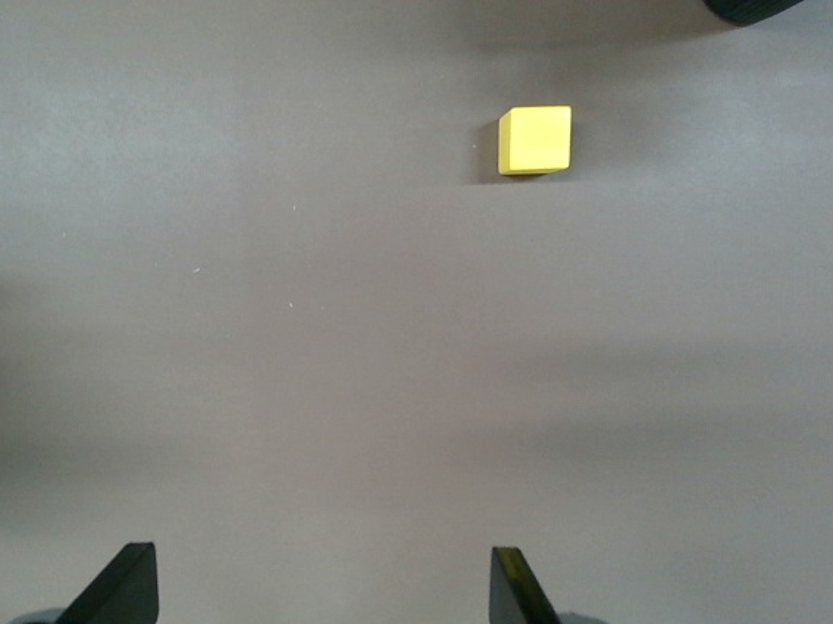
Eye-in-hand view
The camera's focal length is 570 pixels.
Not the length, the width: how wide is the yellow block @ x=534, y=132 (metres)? About 0.056 m across.
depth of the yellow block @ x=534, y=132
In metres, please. I'd estimate 0.467 m.
